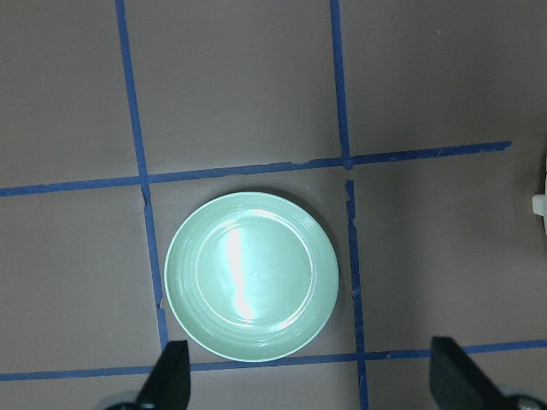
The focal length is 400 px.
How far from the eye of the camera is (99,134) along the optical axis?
470 millimetres

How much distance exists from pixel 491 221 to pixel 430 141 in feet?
0.393

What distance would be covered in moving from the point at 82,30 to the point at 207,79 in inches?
6.12

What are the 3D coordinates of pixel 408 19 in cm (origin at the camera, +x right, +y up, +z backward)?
(14.6, 20.6, -43.9)

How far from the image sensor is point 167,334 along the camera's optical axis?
0.498m

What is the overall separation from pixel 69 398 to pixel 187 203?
30.6 cm

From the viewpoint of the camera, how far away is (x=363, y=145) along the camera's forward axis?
0.458 meters

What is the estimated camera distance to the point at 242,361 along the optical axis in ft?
1.635

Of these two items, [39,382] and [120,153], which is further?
[39,382]

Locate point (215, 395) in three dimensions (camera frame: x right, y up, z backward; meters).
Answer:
(-0.079, -0.245, -0.505)

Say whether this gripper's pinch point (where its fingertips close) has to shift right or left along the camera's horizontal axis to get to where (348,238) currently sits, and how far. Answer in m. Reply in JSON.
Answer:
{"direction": "right", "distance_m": 0.073}

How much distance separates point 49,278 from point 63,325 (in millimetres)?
63

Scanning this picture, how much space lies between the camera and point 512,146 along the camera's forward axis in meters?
0.451

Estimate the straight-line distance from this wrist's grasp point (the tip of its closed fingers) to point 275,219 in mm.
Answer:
312

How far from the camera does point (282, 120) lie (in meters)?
0.459

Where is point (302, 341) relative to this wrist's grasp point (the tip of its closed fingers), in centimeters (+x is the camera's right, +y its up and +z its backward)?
(1.9, -10.7, -31.5)

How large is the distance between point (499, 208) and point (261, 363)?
342 millimetres

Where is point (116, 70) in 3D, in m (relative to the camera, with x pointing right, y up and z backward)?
(-0.187, 0.156, -0.460)

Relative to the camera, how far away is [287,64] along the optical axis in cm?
45.0

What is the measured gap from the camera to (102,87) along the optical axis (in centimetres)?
46.3

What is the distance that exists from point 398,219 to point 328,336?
16.8cm

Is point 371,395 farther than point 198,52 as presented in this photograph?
Yes

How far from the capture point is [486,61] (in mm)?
441

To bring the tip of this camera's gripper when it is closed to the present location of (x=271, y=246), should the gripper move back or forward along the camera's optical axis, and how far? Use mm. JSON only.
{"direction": "forward", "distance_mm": 314}
